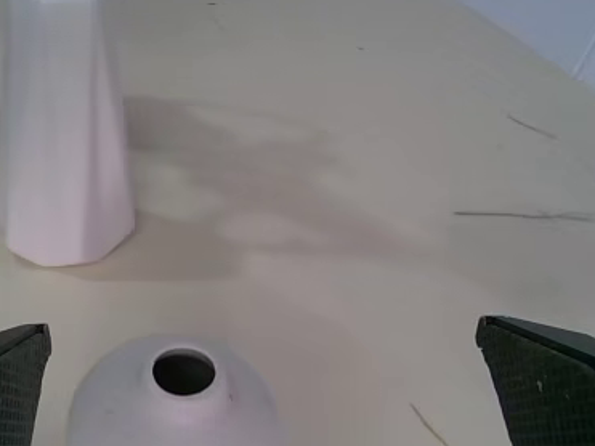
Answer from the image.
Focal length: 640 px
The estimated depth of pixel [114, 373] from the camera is 7.1 inches.
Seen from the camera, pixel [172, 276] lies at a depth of 13.6 inches.
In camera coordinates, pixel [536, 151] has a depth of 22.7 inches.
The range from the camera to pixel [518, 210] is 19.2 inches.
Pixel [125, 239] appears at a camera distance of 14.2 inches.
